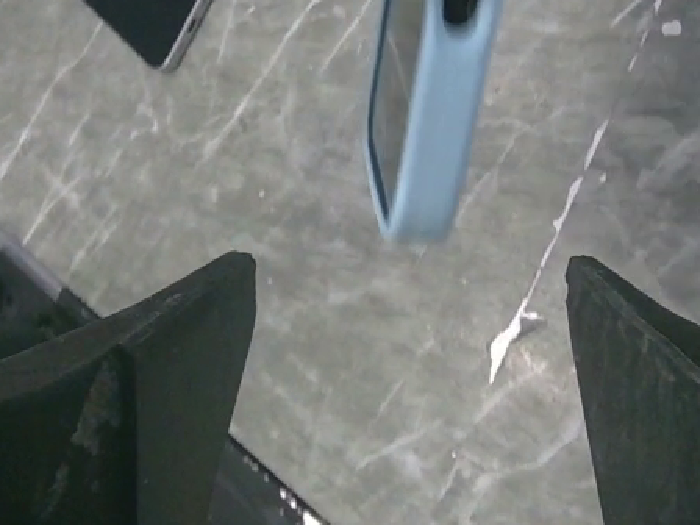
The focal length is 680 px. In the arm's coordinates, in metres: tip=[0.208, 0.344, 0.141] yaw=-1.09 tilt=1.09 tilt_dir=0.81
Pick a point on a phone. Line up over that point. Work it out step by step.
Phone: at (152, 5)
Where the gripper would land: (595, 272)
Offset right in the picture ≈ -0.252 m
Offset up in the picture ≈ 0.153 m
Picture right, in the arm's axes = (cos(yaw), sin(yaw)) = (cos(-1.09), sin(-1.09)) = (0.462, -0.887)
Picture up, in the arm's axes = (-sin(yaw), cos(yaw)) = (0.887, 0.462)
Move = offset right · picture right + offset up · picture up = -0.252 · (0.462, -0.887) + 0.153 · (0.887, 0.462) = (0.019, 0.294) m
New position = tip + move = (0.208, 0.344) + (0.019, 0.294) = (0.227, 0.638) m
Distance to move = √(0.019² + 0.294²) = 0.295 m
Already lined up (within 0.02 m)? 0.295 ≥ 0.02, so no
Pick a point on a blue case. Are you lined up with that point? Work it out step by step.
Blue case: at (414, 213)
Where the gripper would land: (595, 272)
Offset right in the picture ≈ 0.017 m (measured in the arm's xy plane; from this camera angle, the point appears left of the landing spot)
Offset up in the picture ≈ 0.010 m
Picture right, in the arm's axes = (cos(yaw), sin(yaw)) = (cos(-1.09), sin(-1.09)) = (0.462, -0.887)
Picture up, in the arm's axes = (-sin(yaw), cos(yaw)) = (0.887, 0.462)
Move = offset right · picture right + offset up · picture up = 0.017 · (0.462, -0.887) + 0.010 · (0.887, 0.462) = (0.017, -0.010) m
New position = tip + move = (0.208, 0.344) + (0.017, -0.010) = (0.225, 0.334) m
Distance to move = √(0.017² + (-0.010)²) = 0.01972 m
Lined up (within 0.02 m)? 0.01972 < 0.02, so yes
